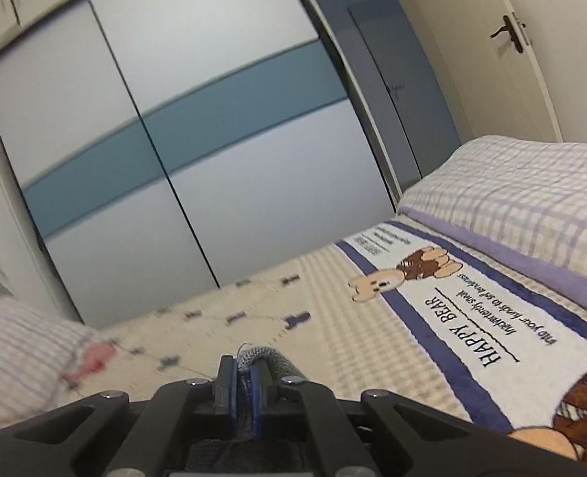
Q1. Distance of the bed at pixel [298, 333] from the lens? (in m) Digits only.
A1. 0.74

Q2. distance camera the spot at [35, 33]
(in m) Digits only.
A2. 1.45

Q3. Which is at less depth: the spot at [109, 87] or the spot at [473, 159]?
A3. spot at [473, 159]

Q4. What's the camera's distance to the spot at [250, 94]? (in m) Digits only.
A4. 1.58

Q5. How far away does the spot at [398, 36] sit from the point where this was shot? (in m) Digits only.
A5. 3.06

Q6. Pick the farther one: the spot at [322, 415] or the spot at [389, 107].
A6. spot at [389, 107]

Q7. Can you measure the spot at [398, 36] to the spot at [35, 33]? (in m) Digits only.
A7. 2.84

